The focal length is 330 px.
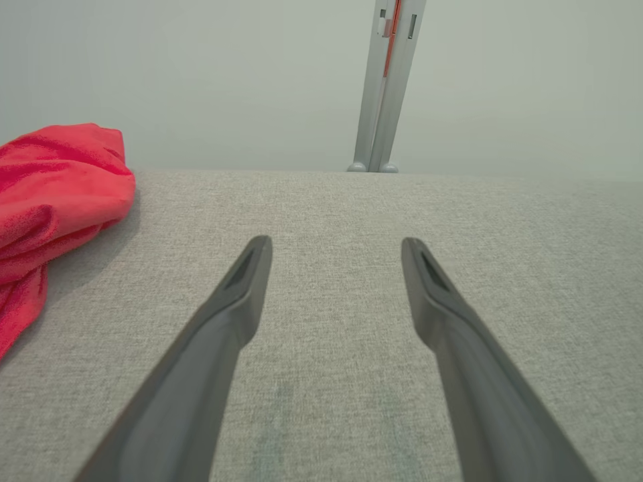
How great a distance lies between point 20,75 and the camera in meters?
0.489

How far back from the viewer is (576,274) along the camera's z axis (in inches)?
8.86

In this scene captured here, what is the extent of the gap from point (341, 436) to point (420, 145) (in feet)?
1.972

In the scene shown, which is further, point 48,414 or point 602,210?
point 602,210

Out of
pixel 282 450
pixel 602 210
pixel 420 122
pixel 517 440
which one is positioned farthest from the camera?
pixel 420 122

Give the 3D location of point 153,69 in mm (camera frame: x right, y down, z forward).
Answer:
(-267, -274, 507)

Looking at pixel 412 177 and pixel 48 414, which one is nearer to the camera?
pixel 48 414

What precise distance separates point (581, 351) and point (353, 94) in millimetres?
510

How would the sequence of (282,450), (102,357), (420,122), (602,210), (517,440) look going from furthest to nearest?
(420,122)
(602,210)
(102,357)
(282,450)
(517,440)

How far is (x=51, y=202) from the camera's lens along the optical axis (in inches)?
6.40

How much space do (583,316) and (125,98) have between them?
65.3 centimetres

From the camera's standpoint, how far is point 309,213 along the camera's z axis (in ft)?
0.859

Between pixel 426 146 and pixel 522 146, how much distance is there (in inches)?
8.18

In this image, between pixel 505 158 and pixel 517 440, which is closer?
pixel 517 440

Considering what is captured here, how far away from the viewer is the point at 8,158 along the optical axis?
9.64 inches

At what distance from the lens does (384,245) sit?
235 mm

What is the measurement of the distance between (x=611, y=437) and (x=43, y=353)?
0.266m

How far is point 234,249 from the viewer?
0.220 meters

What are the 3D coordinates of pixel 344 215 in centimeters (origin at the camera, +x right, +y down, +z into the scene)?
(1.9, -2.1, 26.4)

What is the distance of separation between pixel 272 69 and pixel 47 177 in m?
0.394

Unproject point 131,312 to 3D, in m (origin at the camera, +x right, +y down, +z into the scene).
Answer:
(-0.101, 0.038, 0.175)

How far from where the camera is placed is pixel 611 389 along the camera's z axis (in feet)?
0.522

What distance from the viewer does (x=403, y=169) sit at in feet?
2.198
